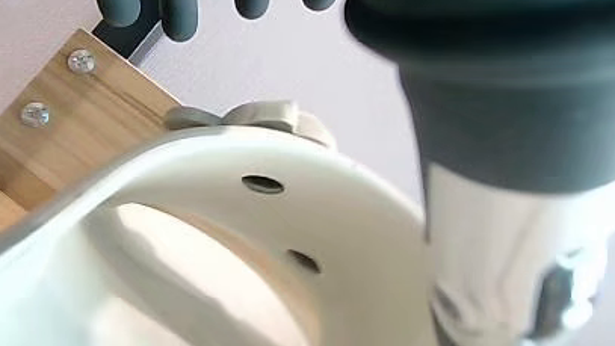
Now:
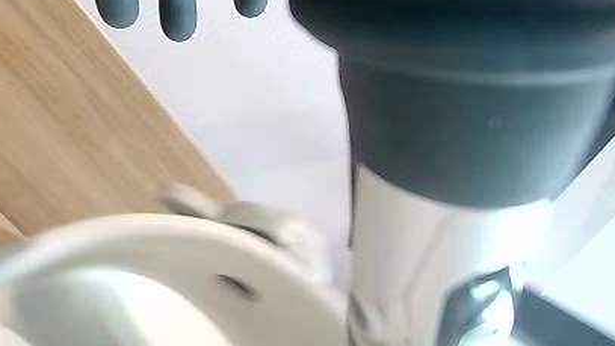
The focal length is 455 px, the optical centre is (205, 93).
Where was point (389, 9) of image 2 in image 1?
on the gripper
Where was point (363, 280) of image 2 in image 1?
on the gripper
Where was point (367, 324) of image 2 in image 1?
on the gripper
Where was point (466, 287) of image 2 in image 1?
on the gripper
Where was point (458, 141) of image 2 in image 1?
on the gripper
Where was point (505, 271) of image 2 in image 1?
on the gripper
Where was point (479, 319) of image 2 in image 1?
on the gripper
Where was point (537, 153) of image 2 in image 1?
on the gripper
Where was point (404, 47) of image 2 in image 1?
on the gripper
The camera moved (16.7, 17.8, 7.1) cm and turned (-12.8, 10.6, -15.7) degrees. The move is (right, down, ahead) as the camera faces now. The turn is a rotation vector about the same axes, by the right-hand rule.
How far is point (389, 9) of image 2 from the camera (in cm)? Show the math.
Same point in image 1: it moves with the camera, so can't triangulate
Estimated depth ≈ 5.6 cm
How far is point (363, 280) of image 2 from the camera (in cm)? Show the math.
Same point in image 1: it moves with the camera, so can't triangulate
Estimated depth ≈ 7.5 cm
